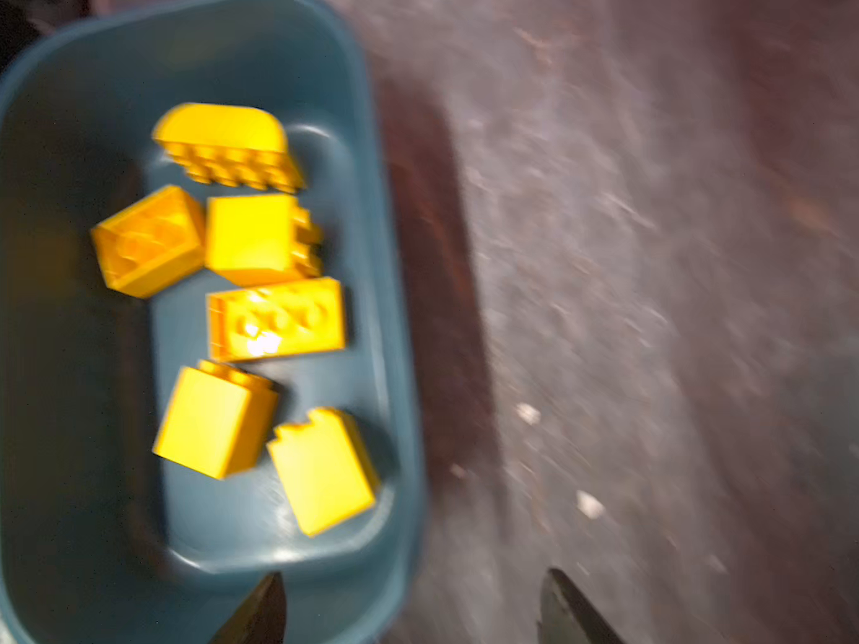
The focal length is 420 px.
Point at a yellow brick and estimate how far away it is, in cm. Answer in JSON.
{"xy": [320, 455], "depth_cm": 17.6}
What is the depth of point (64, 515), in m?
0.18
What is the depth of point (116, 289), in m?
0.21
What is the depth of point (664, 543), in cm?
19.2
